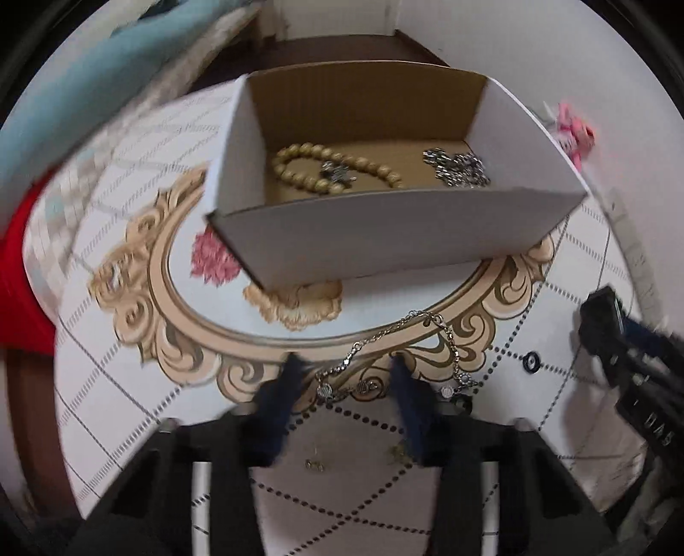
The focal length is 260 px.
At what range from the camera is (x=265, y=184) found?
16.0 cm

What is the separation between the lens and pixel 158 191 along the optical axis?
0.549 feet

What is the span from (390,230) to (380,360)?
64 millimetres

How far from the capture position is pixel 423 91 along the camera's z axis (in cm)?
13.9

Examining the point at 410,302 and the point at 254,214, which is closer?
the point at 254,214

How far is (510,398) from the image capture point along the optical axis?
0.118 m

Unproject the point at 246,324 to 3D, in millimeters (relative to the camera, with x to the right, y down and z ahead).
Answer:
(-53, 18, 132)

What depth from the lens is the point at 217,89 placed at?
0.747ft

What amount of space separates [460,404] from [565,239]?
0.163 meters

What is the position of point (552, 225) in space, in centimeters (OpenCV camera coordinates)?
(11.9, -3.8, 11.2)

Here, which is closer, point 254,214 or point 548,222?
point 254,214

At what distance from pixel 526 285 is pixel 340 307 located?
12.2cm

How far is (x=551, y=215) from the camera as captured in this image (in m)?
0.102

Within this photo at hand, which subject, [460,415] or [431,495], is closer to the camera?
[460,415]

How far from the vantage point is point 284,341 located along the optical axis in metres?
0.130

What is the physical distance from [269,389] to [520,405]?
136 mm

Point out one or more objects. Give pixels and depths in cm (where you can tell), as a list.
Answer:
- thin silver chain bracelet (449, 337)
- wooden bead bracelet (338, 168)
- open cardboard box (384, 239): 10.6 cm

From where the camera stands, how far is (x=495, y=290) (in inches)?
5.52
